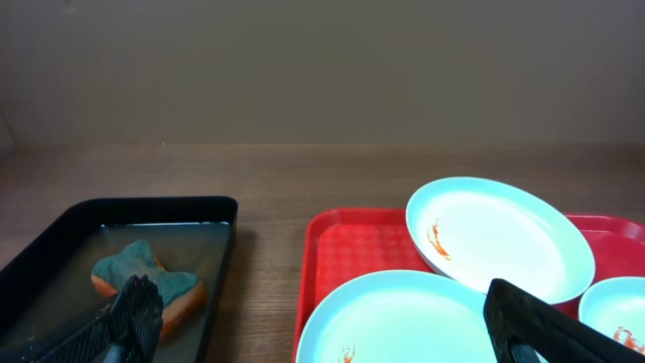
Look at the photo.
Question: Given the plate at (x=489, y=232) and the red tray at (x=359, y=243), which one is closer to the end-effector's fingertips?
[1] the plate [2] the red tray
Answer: [2]

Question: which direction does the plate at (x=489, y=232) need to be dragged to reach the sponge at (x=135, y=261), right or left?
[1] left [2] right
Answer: [1]

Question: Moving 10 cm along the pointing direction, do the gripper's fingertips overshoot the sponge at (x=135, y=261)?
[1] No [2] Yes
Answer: [1]

